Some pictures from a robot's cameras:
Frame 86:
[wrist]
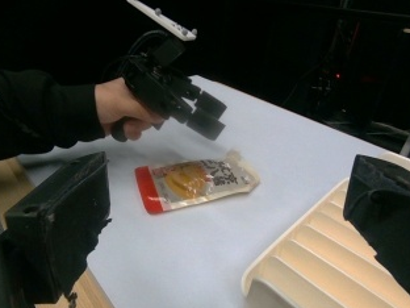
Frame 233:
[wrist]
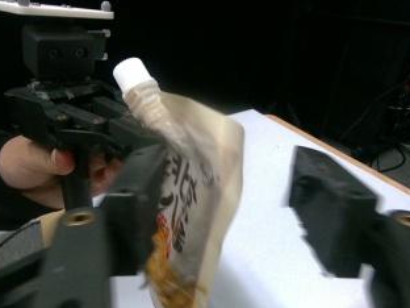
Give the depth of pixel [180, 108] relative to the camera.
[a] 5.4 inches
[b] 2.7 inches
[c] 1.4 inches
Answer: [a] 5.4 inches
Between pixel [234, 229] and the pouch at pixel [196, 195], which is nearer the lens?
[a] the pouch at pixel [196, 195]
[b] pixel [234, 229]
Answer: [a] the pouch at pixel [196, 195]
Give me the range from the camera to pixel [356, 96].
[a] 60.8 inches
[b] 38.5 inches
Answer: [a] 60.8 inches
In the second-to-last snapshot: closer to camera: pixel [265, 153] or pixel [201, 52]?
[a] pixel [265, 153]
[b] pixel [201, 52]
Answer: [a] pixel [265, 153]
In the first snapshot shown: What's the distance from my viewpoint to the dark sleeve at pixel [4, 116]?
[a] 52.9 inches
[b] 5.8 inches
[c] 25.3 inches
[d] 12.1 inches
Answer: [d] 12.1 inches
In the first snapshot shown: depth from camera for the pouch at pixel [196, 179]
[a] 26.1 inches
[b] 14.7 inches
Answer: [b] 14.7 inches
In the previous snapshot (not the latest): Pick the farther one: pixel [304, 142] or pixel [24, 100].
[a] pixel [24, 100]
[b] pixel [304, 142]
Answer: [b] pixel [304, 142]
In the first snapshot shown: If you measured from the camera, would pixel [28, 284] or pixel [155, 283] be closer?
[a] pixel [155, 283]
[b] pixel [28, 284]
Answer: [b] pixel [28, 284]
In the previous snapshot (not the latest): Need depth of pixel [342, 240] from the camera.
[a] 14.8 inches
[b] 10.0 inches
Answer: [b] 10.0 inches
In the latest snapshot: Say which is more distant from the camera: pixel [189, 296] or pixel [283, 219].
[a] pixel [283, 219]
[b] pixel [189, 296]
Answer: [a] pixel [283, 219]
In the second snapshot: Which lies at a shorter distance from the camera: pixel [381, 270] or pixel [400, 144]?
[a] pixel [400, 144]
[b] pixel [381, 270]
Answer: [b] pixel [381, 270]
